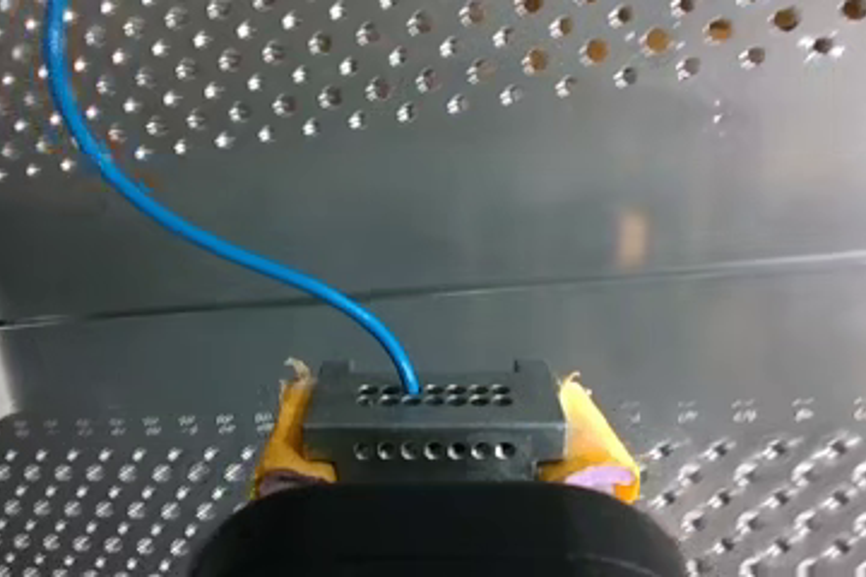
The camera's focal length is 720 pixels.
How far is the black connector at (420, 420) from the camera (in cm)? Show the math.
Real size ~ 4.0 cm
Edges: (306, 420), (564, 420)
Apparent size = 564 - 306 = 258 px
Distance from the camera = focal length * real size / apparent size = 720 * 4.0 / 258 = 11.2 cm
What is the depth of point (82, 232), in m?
0.33
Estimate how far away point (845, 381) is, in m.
0.25
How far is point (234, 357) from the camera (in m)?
0.32
